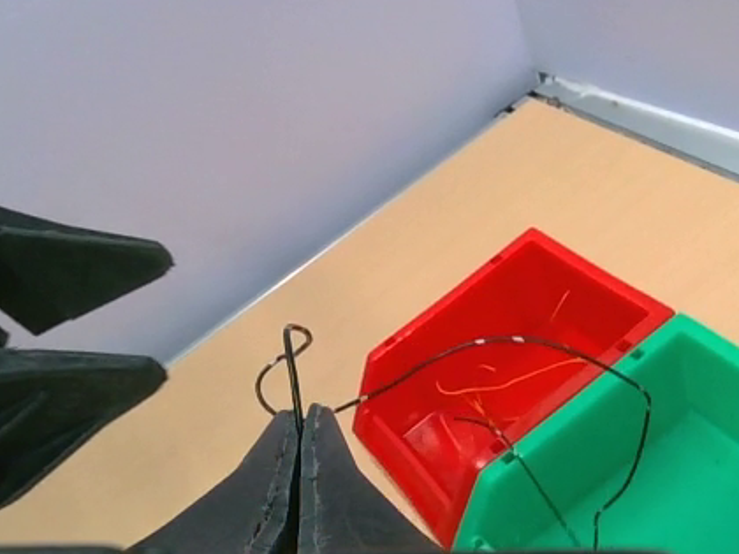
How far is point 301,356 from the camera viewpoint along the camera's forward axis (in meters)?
0.586

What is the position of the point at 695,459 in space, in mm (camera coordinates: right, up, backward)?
(185, -104, -395)

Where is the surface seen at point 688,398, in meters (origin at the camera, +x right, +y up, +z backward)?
(0.183, -0.070, -0.404)

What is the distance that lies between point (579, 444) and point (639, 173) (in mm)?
286

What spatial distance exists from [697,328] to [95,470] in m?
0.489

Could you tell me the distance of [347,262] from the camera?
2.128 feet

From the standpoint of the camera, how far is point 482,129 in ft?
2.364

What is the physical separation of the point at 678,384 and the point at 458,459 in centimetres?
14.2

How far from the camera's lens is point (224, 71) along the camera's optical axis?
61.4cm

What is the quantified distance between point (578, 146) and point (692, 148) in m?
0.092

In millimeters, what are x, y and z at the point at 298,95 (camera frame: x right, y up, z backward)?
(-67, 166, -654)

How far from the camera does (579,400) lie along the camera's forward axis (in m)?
0.366

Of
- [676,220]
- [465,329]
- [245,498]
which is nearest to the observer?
[245,498]

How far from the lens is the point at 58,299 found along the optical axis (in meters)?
0.290

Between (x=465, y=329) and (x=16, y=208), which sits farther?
(x=16, y=208)

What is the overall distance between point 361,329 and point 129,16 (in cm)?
31.4

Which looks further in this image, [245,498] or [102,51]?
[102,51]

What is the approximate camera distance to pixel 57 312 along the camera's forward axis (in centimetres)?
29.5

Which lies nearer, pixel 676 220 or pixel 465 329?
pixel 465 329

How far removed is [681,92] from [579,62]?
127mm

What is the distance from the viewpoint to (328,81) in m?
0.660

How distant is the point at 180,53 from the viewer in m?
0.592

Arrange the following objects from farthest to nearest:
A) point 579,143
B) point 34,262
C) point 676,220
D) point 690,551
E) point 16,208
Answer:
point 579,143 > point 16,208 > point 676,220 > point 690,551 > point 34,262
